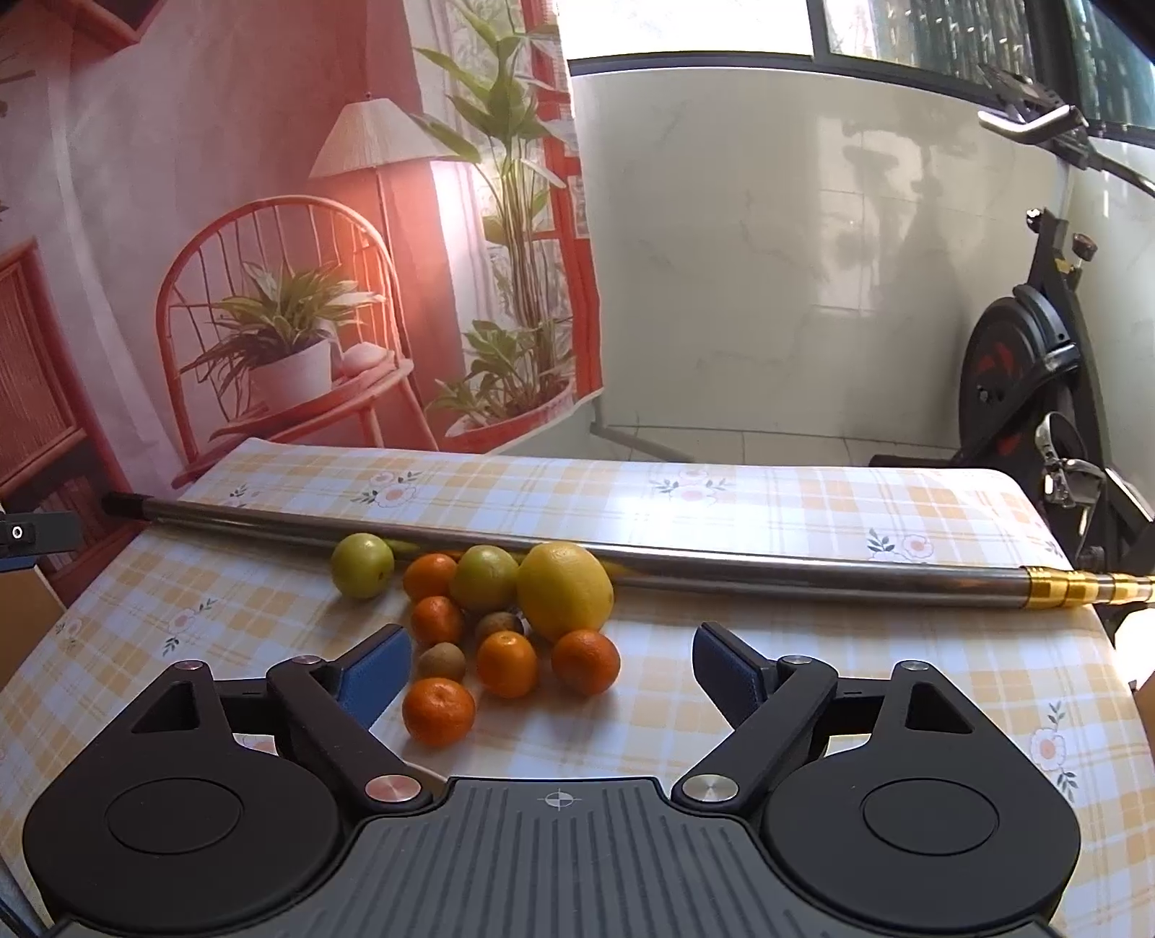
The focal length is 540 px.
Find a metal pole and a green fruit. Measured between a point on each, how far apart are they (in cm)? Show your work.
Metal pole: pixel (651, 568), depth ≈ 33.8 cm
Green fruit: pixel (359, 565), depth ≈ 35.7 cm
Gap across the image ≈ 19.7 cm
Depth gap = 35.7 − 33.8 = 1.9 cm
Total distance = √(gap across the image² + depth gap²) = √(19.7² + 1.9²) = 19.8 cm
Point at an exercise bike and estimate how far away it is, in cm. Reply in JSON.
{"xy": [1000, 382], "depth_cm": 82.8}
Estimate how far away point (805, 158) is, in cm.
96.1
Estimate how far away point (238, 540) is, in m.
0.46
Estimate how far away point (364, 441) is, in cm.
88.6
